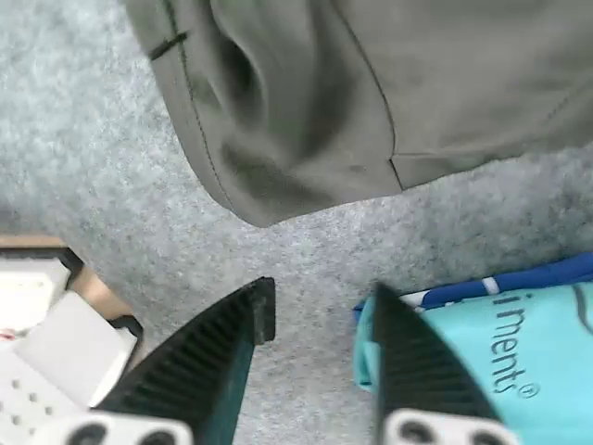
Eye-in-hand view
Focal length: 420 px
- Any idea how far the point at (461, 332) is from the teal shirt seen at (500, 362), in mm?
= 38
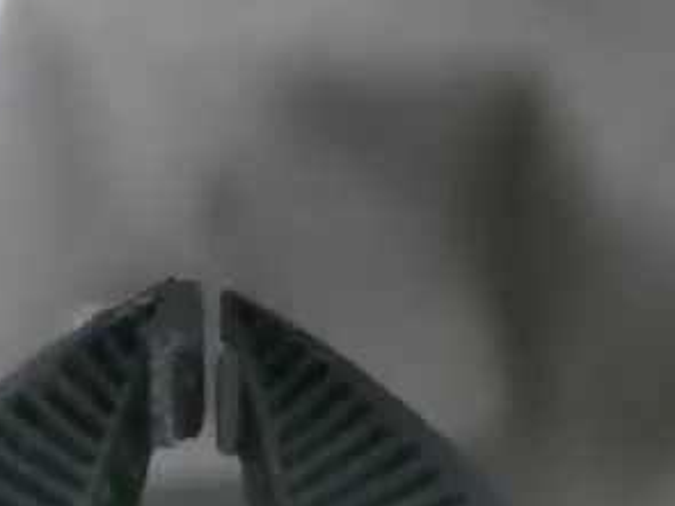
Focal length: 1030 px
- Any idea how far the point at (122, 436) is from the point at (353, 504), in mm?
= 27
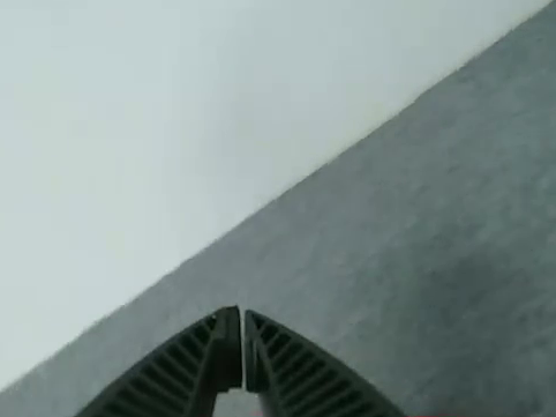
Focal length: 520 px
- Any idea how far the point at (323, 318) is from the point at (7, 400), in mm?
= 328
